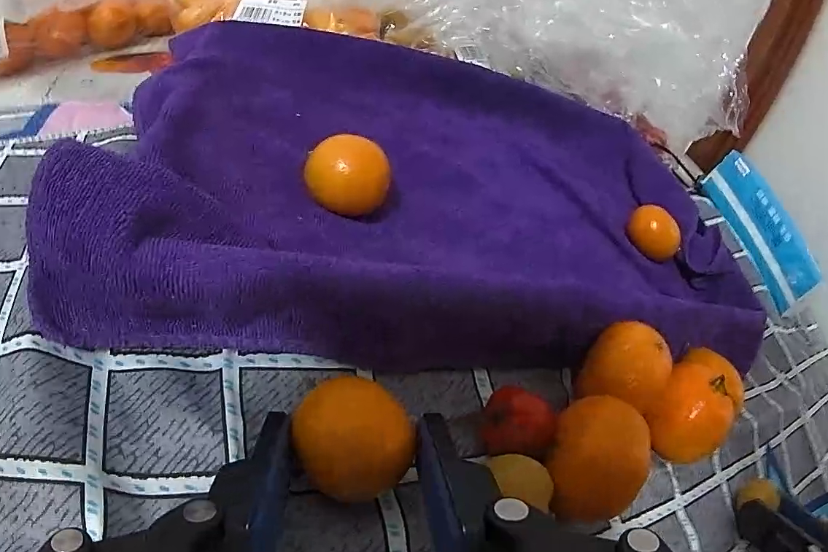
To make the orange at <351, 429> bump the red fruit at <516, 423> by a sideways shove, should the shove go leftward or rightward, as the camera sees it?
rightward
Which way, leftward or rightward in the camera's view, must the yellow-green fruit at <521, 475> be slid to knock into the orange at <351, 429>?
leftward
